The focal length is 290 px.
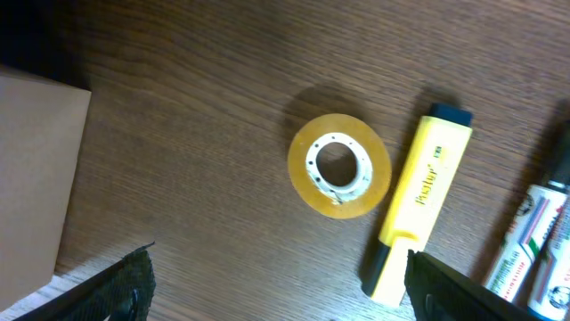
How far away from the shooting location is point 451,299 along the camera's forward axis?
0.07 m

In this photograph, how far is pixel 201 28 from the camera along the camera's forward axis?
17.1 centimetres

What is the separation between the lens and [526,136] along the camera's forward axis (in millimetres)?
164

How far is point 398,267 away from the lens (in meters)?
0.16

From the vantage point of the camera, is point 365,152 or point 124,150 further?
point 124,150

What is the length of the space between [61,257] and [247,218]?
13.4cm

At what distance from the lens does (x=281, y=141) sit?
175 millimetres

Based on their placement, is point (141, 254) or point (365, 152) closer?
point (141, 254)

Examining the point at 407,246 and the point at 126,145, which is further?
the point at 126,145

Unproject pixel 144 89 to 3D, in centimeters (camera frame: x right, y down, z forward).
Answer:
(-8.5, -4.3, 17.8)

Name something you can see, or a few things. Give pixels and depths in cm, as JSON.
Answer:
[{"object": "tape roll", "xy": [378, 178], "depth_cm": 15.5}, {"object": "yellow highlighter", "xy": [419, 201], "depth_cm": 15.9}]

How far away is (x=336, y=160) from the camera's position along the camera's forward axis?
0.571 feet

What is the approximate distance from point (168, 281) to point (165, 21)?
0.17 metres

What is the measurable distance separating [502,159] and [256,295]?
0.17 metres

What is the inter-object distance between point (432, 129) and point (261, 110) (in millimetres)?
96

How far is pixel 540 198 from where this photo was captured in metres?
0.15

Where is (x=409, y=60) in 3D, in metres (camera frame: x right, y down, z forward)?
(0.072, -0.057, 0.164)

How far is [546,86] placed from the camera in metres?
0.16
